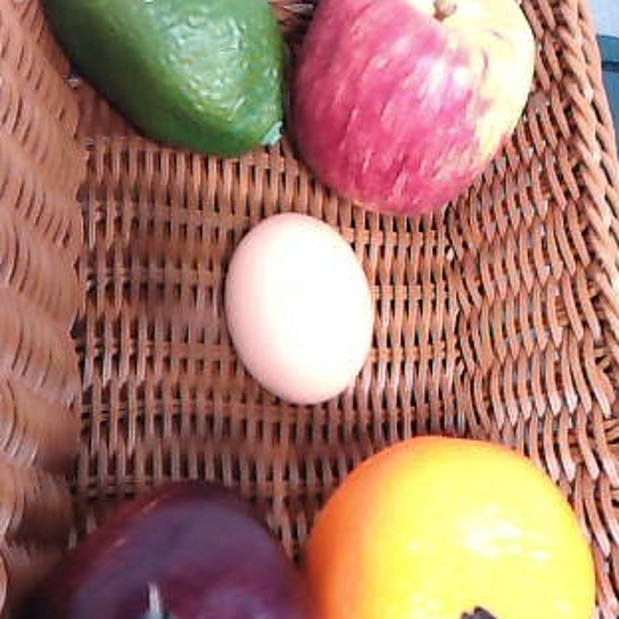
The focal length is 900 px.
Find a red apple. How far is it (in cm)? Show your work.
Pixel: (415, 54)
Opposite edges: (306, 35), (507, 130)
Size in the image = √((507 - 306)² + (130 - 35)²) = 222 px
True size ≈ 6.6 cm
Distance = focal length × true size / size in the image = 900 × 6.6 / 222 = 26.8 cm
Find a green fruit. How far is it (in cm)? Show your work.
Pixel: (165, 26)
Opposite edges: (66, 50), (282, 50)
Size in the image = 282 - 66 = 216 px
True size ≈ 6.5 cm
Distance = focal length × true size / size in the image = 900 × 6.5 / 216 = 27.1 cm
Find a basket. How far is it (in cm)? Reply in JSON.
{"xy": [90, 383], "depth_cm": 27.0}
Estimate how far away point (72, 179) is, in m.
0.280
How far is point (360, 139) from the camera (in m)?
0.268
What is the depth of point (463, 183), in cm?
28.3
